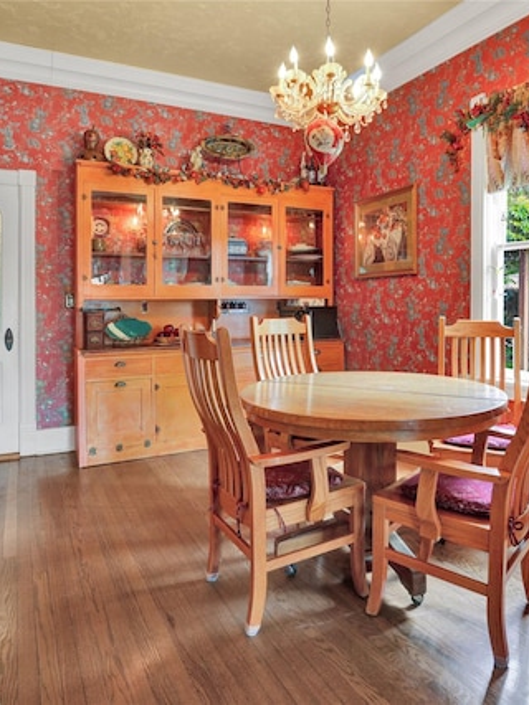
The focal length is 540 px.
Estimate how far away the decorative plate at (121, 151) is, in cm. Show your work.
Edges: (103, 151), (138, 151)
Physical span ≈ 27.6 cm
Span in the image = 138 − 103 = 35 px
Depth = focal length × physical span ÷ span in the image = 540 × 27.6 ÷ 35 = 425.8 cm
